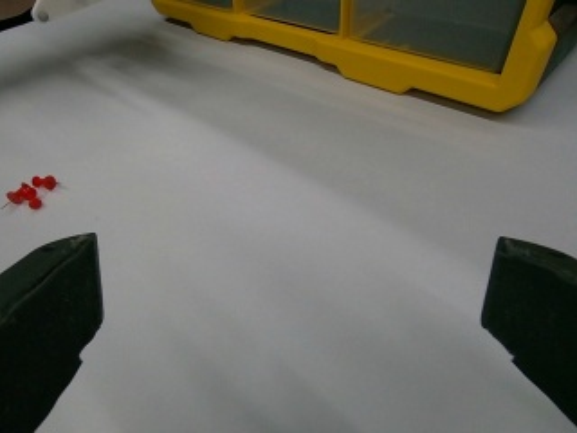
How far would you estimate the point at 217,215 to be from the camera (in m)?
0.216

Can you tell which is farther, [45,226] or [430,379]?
[45,226]

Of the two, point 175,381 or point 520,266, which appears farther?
point 175,381

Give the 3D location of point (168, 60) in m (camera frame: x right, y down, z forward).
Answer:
(-0.115, -0.150, 0.366)

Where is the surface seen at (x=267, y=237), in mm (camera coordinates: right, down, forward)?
(-11, 11, 202)

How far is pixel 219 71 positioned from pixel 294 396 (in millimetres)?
283

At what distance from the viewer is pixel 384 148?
9.76 inches

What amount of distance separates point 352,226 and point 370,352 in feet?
0.221

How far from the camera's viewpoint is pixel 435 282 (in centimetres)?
17.8

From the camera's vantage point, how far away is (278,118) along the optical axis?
0.281m

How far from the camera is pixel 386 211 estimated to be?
21.0cm

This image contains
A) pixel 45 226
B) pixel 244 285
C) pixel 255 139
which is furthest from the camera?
pixel 255 139

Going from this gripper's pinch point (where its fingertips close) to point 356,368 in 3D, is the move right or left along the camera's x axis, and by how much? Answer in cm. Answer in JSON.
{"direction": "right", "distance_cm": 2.7}

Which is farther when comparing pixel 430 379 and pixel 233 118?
pixel 233 118

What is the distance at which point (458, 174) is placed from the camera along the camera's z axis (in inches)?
8.93

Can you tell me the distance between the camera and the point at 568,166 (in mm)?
226

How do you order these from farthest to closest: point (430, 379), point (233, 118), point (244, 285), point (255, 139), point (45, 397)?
point (233, 118)
point (255, 139)
point (244, 285)
point (430, 379)
point (45, 397)

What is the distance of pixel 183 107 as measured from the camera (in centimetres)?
30.3

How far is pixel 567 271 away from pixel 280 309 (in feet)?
0.380

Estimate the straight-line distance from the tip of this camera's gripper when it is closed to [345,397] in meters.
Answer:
0.072

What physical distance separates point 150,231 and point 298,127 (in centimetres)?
12.4

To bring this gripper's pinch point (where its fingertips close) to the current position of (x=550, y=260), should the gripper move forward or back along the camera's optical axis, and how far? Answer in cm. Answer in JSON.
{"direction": "back", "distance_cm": 3.5}

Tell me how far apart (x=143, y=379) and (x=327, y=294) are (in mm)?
85

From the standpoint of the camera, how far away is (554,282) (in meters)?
0.075

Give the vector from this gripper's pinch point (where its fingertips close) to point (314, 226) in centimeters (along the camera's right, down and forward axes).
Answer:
(1.5, -0.1, 9.3)

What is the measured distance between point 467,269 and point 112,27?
1.528 feet

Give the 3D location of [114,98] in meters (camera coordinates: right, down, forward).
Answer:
(-0.149, -0.102, 0.323)
